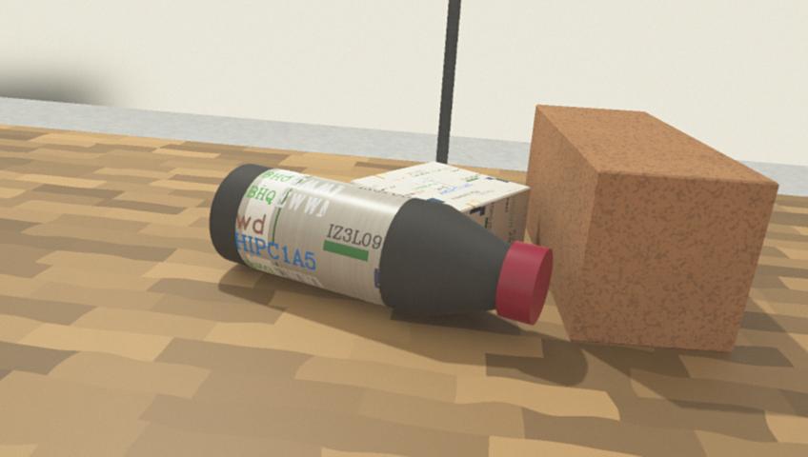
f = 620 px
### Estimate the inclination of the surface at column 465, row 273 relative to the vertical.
16°

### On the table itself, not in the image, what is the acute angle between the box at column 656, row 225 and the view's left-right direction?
87°

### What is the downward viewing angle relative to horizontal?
20°

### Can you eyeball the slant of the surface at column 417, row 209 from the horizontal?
16°

